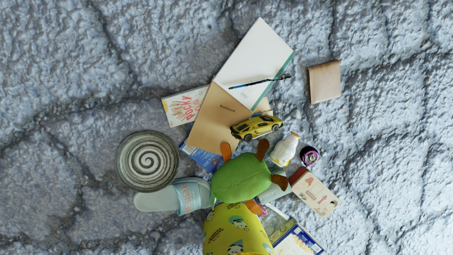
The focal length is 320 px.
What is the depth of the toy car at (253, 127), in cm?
90.2
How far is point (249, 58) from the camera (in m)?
0.877
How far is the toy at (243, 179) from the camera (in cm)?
90.9
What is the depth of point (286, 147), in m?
0.951
